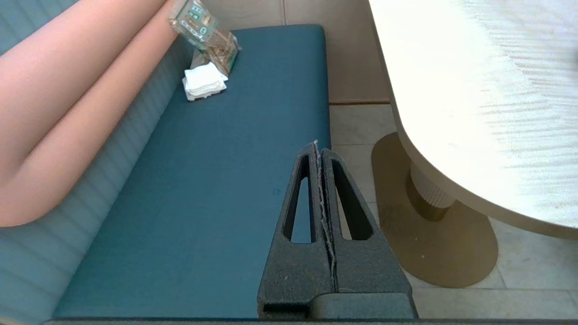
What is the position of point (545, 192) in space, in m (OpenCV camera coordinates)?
(0.245, 0.026, 0.279)

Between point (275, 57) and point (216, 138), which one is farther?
point (275, 57)

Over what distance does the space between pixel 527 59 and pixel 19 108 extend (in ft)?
2.628

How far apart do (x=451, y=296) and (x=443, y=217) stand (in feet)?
0.892

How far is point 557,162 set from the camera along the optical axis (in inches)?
11.81

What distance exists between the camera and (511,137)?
12.93 inches

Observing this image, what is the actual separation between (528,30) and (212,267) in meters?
0.693

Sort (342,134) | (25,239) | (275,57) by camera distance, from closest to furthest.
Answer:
1. (25,239)
2. (275,57)
3. (342,134)

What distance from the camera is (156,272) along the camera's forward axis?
581 millimetres

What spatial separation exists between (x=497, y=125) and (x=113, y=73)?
78.5 cm

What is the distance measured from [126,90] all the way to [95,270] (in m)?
0.424

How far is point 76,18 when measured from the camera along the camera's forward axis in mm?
648

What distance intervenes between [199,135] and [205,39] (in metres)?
0.360

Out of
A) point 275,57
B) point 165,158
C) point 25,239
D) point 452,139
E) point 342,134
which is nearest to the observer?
point 452,139

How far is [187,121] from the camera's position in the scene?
88.9 cm

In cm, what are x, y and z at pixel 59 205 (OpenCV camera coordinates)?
(-45.1, 8.0, 57.2)

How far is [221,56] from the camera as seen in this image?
1029 mm

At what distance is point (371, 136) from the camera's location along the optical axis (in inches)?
55.53

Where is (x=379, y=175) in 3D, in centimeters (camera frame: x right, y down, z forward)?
(37.0, 4.5, 120.7)

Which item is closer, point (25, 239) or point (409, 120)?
point (409, 120)

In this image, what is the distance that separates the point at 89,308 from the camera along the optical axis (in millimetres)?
551

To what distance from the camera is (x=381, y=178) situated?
1.199 m

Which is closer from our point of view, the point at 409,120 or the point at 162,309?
the point at 409,120
